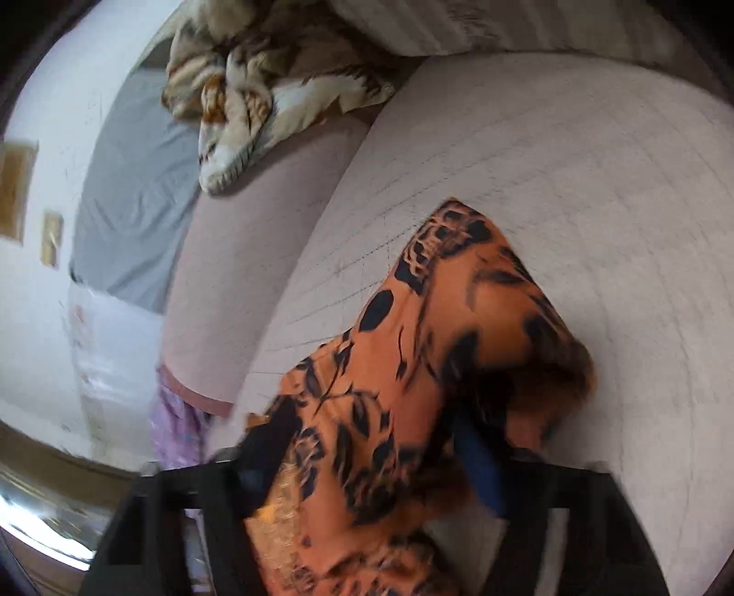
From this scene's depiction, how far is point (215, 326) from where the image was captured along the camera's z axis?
461 millimetres

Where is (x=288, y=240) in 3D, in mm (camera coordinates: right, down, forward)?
(-126, -131, 410)

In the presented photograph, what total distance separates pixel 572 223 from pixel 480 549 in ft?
0.430

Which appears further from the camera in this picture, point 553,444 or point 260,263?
point 260,263

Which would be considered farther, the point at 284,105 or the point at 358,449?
the point at 284,105

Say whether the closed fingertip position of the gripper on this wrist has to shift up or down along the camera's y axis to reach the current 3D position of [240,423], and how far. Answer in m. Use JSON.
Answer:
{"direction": "down", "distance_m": 0.136}

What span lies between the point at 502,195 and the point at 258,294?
41.2cm

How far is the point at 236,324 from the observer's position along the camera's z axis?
46.4cm

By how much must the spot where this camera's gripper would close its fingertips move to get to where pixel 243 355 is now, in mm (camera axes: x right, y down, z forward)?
(-242, 21, 367)

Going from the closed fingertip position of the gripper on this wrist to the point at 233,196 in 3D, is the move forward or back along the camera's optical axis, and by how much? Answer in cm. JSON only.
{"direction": "forward", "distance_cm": 24.0}

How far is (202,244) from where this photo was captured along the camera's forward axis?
0.405 meters

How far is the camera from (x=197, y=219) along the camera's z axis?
1.287 ft

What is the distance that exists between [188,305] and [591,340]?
1.842 ft

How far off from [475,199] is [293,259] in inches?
13.48

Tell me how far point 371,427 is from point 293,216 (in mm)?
387

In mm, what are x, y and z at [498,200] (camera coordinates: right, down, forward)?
(65, -63, 122)

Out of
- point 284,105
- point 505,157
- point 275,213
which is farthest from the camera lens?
point 275,213

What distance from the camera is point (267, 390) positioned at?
0.334 metres

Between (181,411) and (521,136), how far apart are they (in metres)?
0.761

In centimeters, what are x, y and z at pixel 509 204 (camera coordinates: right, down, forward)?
(6.8, -5.8, 11.5)

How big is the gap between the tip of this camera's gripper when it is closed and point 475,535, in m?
0.077

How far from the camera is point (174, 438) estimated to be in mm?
536

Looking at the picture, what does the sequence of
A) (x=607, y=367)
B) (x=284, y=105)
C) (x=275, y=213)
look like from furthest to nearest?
(x=275, y=213) → (x=284, y=105) → (x=607, y=367)

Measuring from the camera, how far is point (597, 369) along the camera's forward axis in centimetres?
6.7

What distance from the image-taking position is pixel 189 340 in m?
0.475

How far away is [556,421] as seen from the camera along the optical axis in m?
0.074

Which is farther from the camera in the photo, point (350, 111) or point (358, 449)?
point (350, 111)
